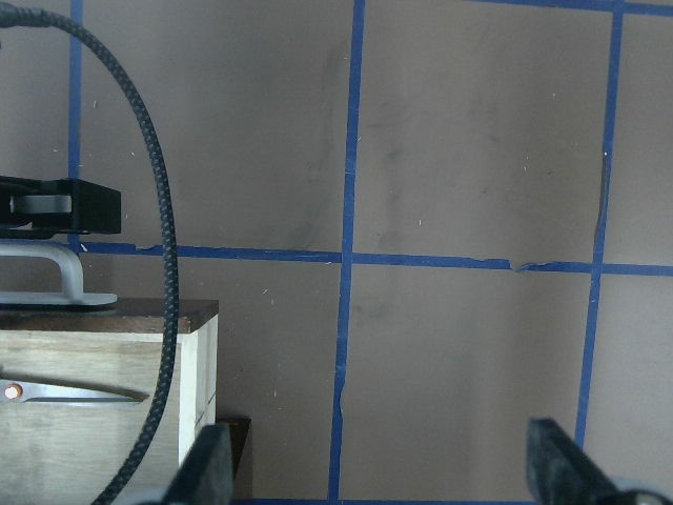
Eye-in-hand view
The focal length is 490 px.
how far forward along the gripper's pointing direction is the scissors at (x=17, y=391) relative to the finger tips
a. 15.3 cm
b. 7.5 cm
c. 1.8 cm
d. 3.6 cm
a.

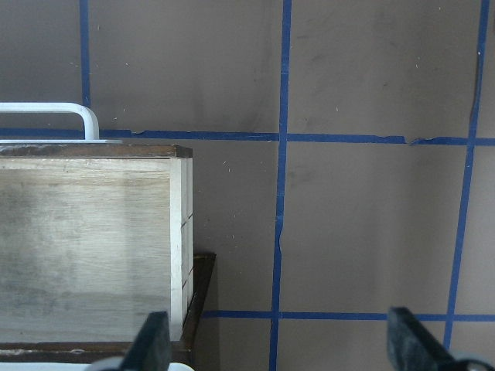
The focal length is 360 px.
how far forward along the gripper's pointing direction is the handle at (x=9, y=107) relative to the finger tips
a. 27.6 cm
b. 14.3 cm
b.

